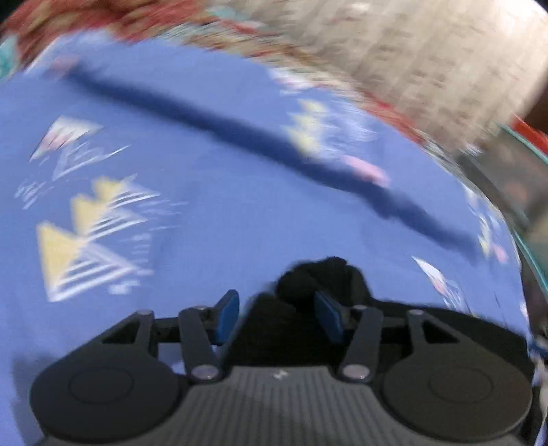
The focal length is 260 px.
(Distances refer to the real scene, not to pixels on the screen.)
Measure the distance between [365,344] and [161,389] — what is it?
6.0 centimetres

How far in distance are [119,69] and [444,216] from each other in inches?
27.63

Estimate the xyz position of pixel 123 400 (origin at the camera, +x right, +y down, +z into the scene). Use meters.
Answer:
(-0.037, 0.039, 0.042)

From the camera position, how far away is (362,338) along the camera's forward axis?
7.5 cm

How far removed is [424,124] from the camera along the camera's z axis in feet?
3.563

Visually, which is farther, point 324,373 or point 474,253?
point 474,253

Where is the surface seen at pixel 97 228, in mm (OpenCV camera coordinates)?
(-143, -5, 161)

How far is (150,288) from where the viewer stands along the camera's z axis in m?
0.157

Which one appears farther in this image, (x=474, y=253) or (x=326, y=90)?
(x=474, y=253)

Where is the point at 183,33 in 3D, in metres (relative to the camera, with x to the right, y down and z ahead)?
(-0.206, -0.428, 0.383)

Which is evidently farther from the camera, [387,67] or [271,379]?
[387,67]

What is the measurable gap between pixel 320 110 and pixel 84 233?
40.2 centimetres

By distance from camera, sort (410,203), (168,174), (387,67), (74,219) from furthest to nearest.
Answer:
(387,67)
(410,203)
(168,174)
(74,219)

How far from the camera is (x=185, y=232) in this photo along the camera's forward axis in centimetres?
20.9

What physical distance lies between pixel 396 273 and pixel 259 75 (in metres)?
0.394

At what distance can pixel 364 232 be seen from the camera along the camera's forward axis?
372mm

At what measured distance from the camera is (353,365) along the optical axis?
6.1 centimetres

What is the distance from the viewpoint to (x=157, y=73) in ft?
1.026

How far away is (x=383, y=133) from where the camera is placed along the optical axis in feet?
1.489

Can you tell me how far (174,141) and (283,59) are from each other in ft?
1.206

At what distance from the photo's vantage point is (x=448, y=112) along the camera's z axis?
996mm

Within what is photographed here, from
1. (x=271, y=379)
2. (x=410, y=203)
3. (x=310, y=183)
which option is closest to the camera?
(x=271, y=379)

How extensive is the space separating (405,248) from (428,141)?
560 mm
